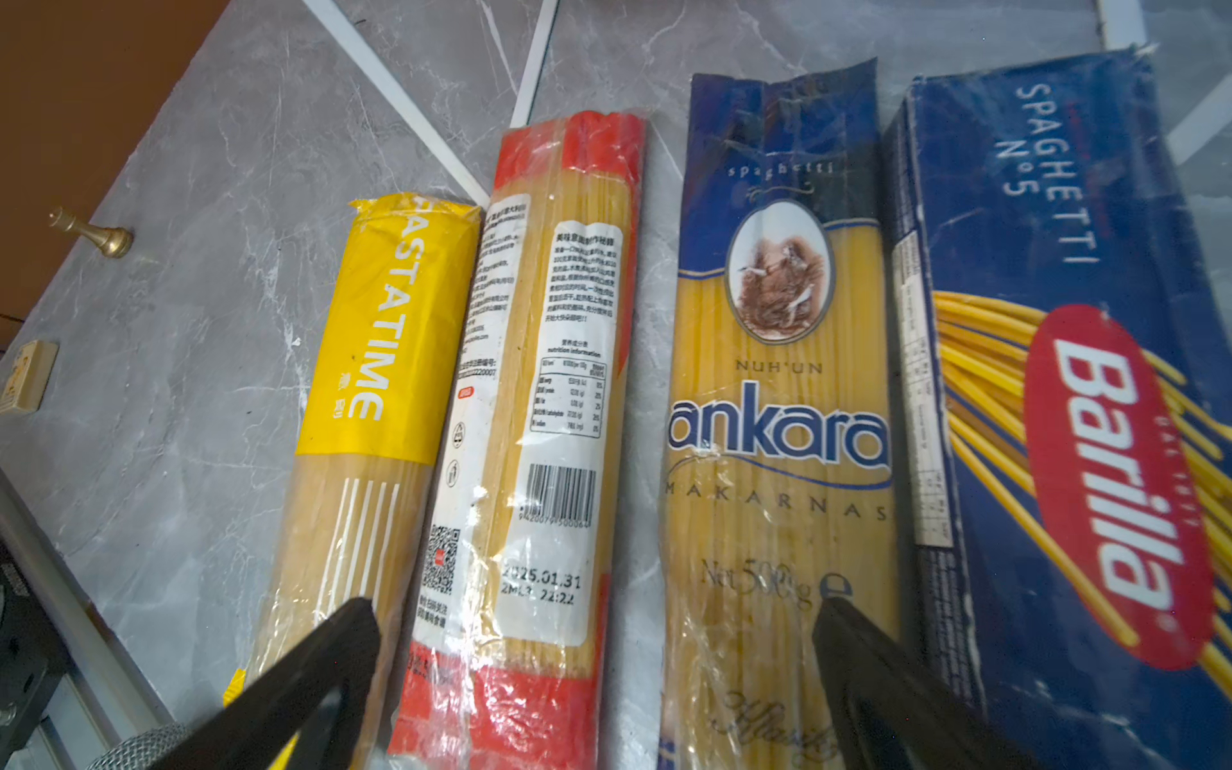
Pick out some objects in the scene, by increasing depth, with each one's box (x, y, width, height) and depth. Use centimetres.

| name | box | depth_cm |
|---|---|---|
| yellow spaghetti package | [658, 62, 242, 708] | 14.1 |
| red spaghetti package | [389, 112, 256, 658] | 15.4 |
| yellow spaghetti package | [248, 193, 233, 574] | 20.2 |
| gold chess piece | [49, 207, 84, 52] | 40.0 |

